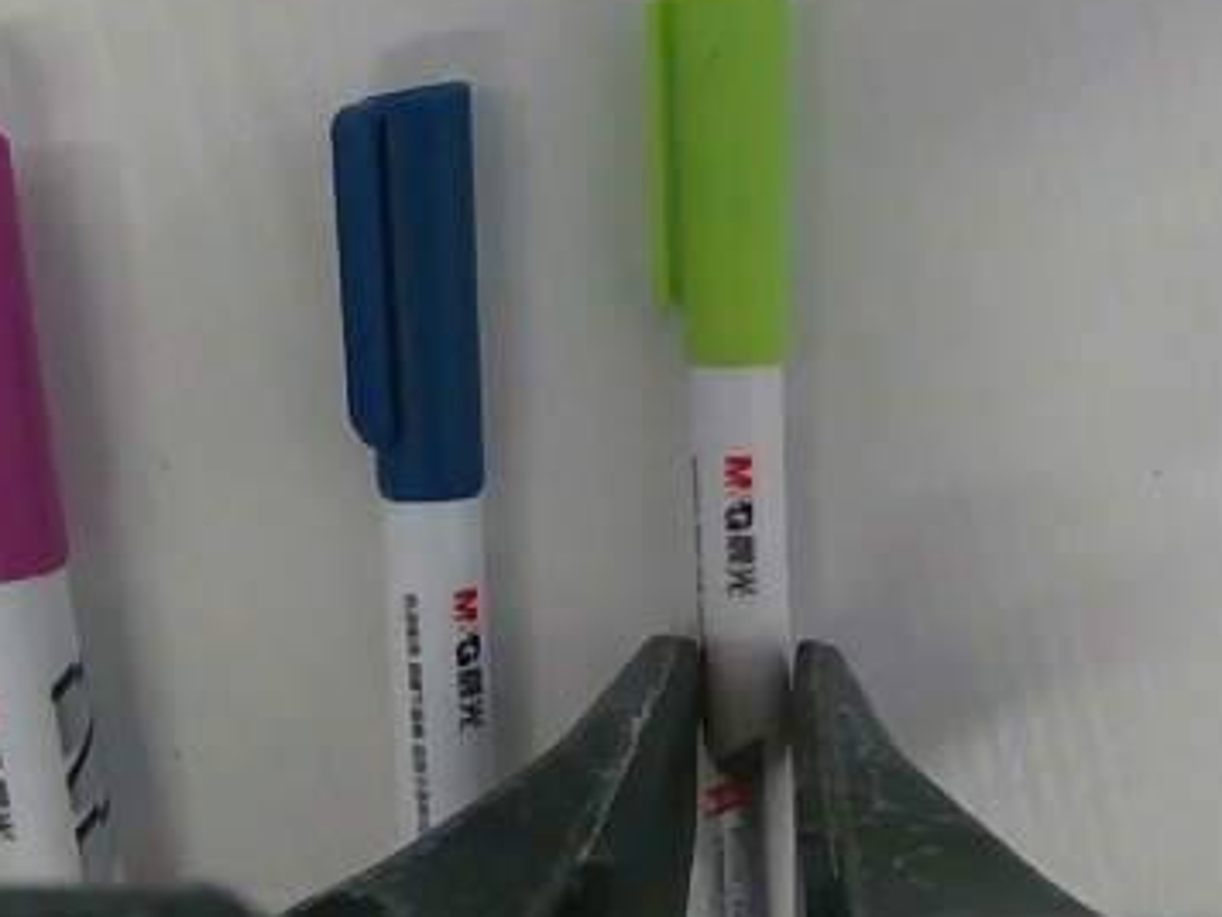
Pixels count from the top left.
A hand reaching in from which edge of the photo is less likely to knock the blue cap near (x=406, y=231), right or left?
right
If the image is read out row by row starting from the top, is the blue cap near (x=406, y=231) reached before the green cap near (x=719, y=18)?
no
Shifting the green cap near (x=719, y=18) which way, right or left in the camera view, would widen the horizontal gap between it and the blue cap near (x=406, y=231)?
right
